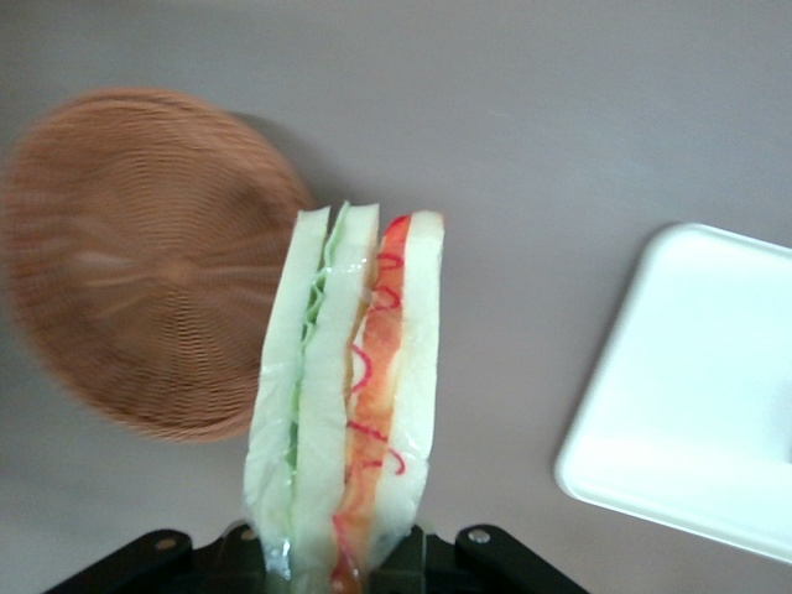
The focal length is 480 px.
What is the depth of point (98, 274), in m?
0.44
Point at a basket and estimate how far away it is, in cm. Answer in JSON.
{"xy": [142, 260], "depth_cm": 43.5}
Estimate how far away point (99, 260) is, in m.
0.44
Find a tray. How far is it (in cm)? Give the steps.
Location: (694, 420)
Endpoints: (669, 526), (755, 241)
Apparent size = sqrt((755 - 669)**2 + (526 - 241)**2) = 298 px
Actual size ~ 26.8 cm
Depth = focal length * actual size / apparent size = 480 * 26.8 / 298 = 43.2 cm
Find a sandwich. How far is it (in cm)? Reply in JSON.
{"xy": [354, 397], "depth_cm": 10.8}
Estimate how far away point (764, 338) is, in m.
0.39
